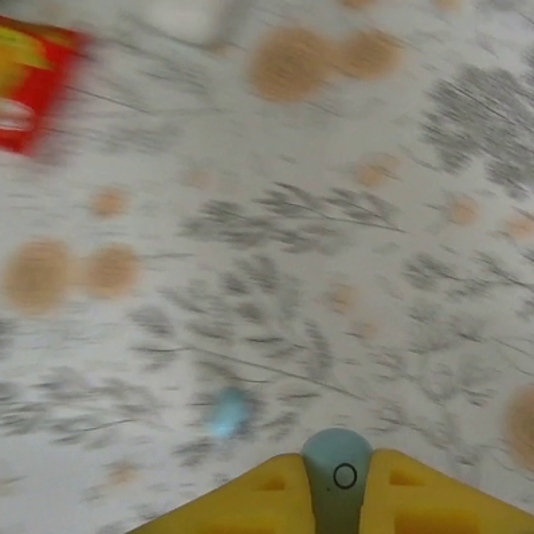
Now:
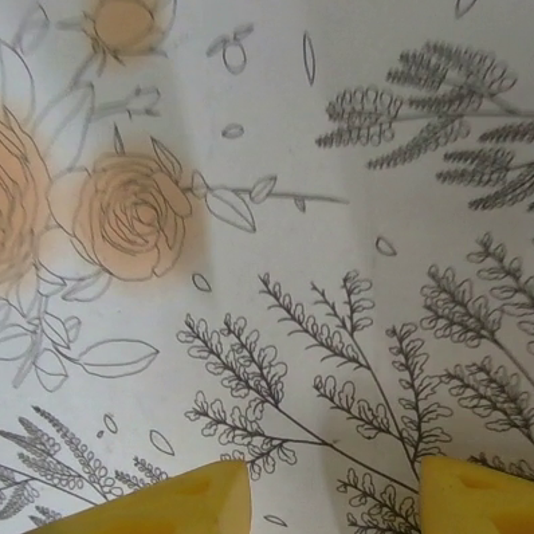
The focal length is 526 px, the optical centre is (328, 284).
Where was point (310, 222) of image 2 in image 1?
[180, 263]
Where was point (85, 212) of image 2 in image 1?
[88, 275]
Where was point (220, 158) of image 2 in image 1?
[146, 246]
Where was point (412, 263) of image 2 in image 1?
[217, 271]
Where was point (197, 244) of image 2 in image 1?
[137, 279]
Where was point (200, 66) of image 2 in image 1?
[138, 216]
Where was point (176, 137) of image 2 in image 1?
[128, 241]
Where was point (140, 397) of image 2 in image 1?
[110, 348]
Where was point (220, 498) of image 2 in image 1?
on the gripper
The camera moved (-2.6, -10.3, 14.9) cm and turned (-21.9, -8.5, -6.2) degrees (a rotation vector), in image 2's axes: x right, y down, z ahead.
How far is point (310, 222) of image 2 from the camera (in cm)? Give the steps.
Same point in image 1: (180, 263)
Lens distortion: small
With the camera's turn undone = (180, 263) rotated by (21.9, 8.5, 6.2) degrees = (267, 39)
Parallax in y = 39 - 222 = -183 px
Pixels from centre = 39 - 284 = -245 px
Depth = (focal length * move down - pixels from centre * move ahead) / parallax = (526 * (-10.3) - (-245) * 14.9) / (-183) = (-5417.8 - (-3650.5)) / (-183) = -1767.3 / (-183) = 9.7 cm
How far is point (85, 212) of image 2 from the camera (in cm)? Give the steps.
Same point in image 1: (88, 275)
Lens distortion: small
With the camera's turn undone = (88, 275) rotated by (21.9, 8.5, 6.2) degrees = (174, 45)
Parallax in y = 45 - 212 = -167 px
Pixels from centre = 45 - 284 = -239 px
Depth = (focal length * move down - pixels from centre * move ahead) / parallax = (526 * (-10.3) - (-239) * 14.9) / (-167) = (-5417.8 - (-3561.1)) / (-167) = -1856.7 / (-167) = 11.1 cm
